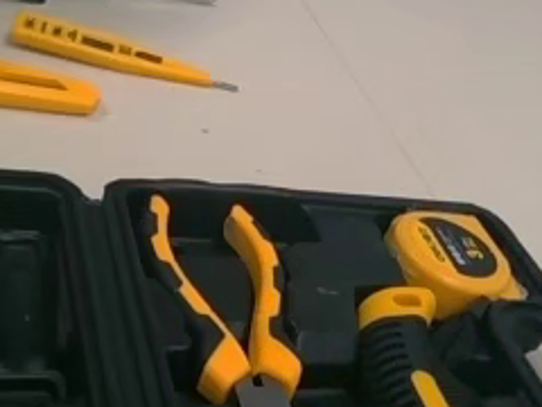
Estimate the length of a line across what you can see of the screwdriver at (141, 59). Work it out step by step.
Real span: about 13.0 cm
Endpoints: (14, 25), (236, 86)
Span in the image = sqrt((236 - 14)^2 + (86 - 25)^2) = 230 px
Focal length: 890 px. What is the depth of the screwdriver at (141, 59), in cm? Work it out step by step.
Depth = focal length * real span / span in the image = 890 * 13.0 / 230 = 50.3 cm
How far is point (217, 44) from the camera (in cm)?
56.0
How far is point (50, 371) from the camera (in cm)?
28.5
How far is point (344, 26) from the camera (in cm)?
64.2
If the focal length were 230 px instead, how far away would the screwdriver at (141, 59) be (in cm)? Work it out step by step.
Depth = focal length * real span / span in the image = 230 * 13.0 / 230 = 13.0 cm
